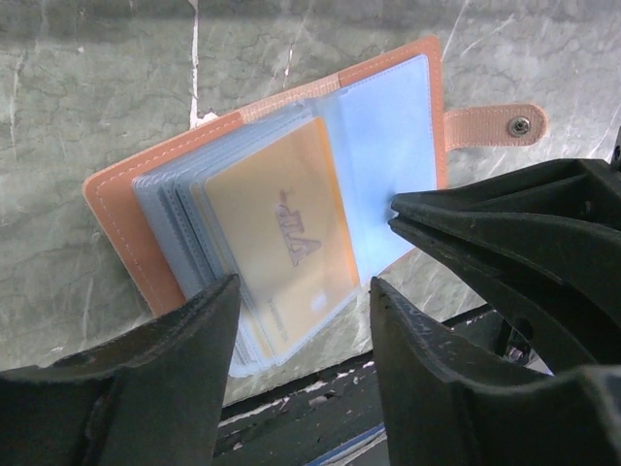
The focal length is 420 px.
yellowish-tan credit card (x, y)	[284, 228]
camera range to the spot at [137, 362]	75 millimetres
card holder position in the image	[127, 228]
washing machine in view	no
